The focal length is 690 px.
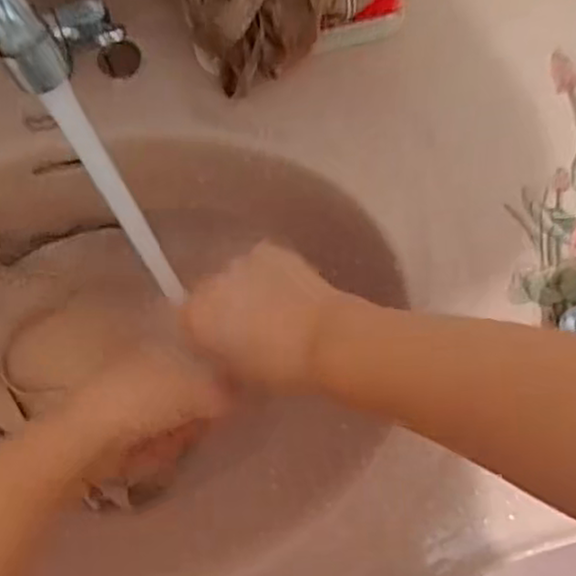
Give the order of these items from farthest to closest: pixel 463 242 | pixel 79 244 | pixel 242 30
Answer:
pixel 79 244, pixel 463 242, pixel 242 30

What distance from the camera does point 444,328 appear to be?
1.128 ft

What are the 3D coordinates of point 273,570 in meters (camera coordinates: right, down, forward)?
(-0.009, 0.174, 0.415)

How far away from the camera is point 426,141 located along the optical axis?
0.459 meters

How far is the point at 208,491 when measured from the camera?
0.469 metres

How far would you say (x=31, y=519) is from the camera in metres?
0.319

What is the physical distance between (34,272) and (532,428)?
1.175 feet

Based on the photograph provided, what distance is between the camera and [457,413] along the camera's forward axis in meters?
0.337

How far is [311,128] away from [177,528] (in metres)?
0.279

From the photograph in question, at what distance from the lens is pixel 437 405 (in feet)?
1.128

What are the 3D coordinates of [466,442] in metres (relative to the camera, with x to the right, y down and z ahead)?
(0.086, 0.075, 0.336)

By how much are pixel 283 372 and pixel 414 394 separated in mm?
72

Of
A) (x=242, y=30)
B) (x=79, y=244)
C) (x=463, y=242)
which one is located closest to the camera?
(x=242, y=30)

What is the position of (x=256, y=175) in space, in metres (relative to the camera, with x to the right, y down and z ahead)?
(-0.021, -0.075, 0.466)

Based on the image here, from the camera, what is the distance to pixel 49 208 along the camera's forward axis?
1.585 ft

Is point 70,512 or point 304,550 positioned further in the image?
point 70,512

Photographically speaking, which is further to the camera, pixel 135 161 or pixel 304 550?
pixel 135 161

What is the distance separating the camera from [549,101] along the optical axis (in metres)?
0.460

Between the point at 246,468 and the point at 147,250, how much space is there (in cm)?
19.9

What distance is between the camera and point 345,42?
44.7 centimetres

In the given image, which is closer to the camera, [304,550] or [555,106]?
[304,550]

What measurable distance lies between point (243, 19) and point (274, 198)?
125 mm

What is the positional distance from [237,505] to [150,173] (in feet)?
0.764
